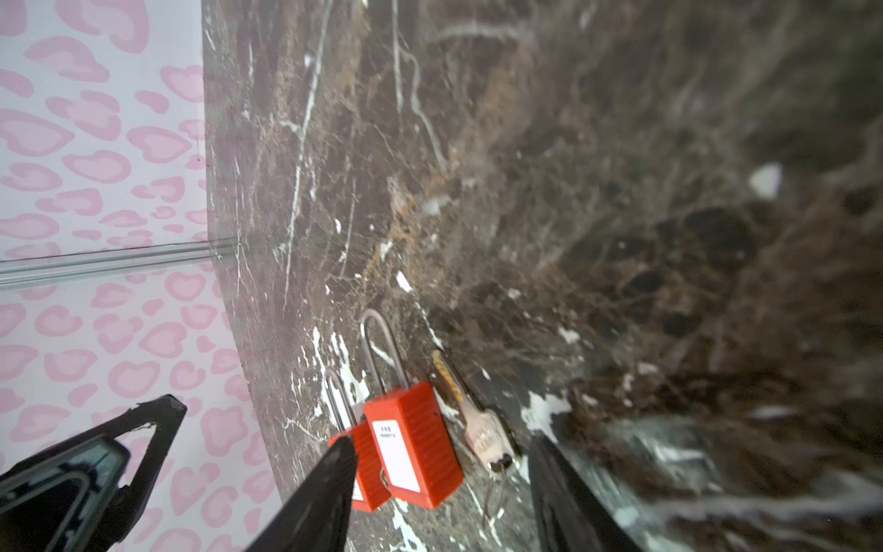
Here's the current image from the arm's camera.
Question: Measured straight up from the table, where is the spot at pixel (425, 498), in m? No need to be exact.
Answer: 0.02m

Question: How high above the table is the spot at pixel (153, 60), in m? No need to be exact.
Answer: 0.04m

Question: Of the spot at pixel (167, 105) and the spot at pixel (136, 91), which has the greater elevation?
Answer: the spot at pixel (136, 91)

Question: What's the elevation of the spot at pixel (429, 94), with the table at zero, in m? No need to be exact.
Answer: 0.00m

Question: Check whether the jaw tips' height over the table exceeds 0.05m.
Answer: no

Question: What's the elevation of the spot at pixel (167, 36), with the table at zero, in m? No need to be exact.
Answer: 0.03m

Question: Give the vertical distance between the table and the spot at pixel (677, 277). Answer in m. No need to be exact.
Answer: 0.00m

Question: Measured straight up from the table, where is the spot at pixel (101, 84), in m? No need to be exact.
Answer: 0.10m

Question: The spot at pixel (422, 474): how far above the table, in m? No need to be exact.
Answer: 0.02m

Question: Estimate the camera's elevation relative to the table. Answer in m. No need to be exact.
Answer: 0.08m

